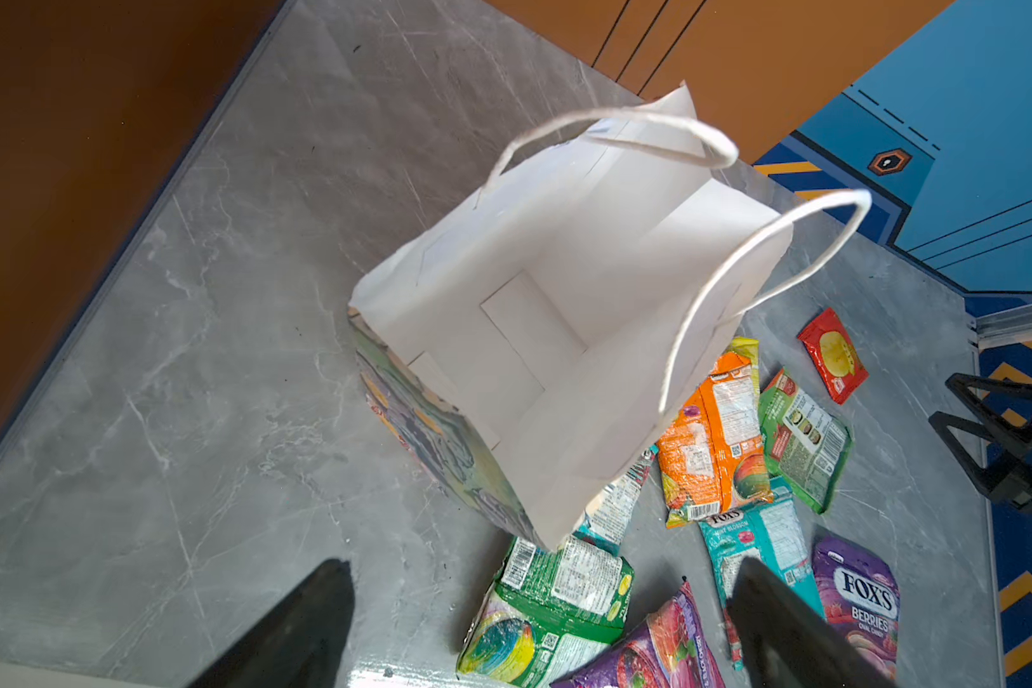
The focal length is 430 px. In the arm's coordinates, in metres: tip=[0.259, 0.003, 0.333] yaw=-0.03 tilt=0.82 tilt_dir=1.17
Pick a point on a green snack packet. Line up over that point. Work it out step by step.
Green snack packet: pixel (552, 617)
Spot straight below the gripper: (420, 499)
Gap right in the picture ≈ 0.112 m
Gap up in the picture ≈ -0.090 m
Picture right, in the arm's axes = (cos(yaw), sin(yaw)) = (cos(-0.03), sin(-0.03)) = (1.000, -0.030)
Picture up, in the arm's axes = (-sin(yaw), cos(yaw)) = (0.030, 1.000)
Move = gap right × picture right + gap up × picture up = 0.112 × (1.000, -0.030) + (-0.090) × (0.030, 1.000) = (0.109, -0.093) m
Goal = tip + move = (0.259, 0.003) + (0.109, -0.093) = (0.368, -0.090) m
Length of the move = √(0.109² + (-0.093)²) = 0.143 m
Lined up to begin with (within 0.02 m)? 0.143 ≥ 0.02, so no
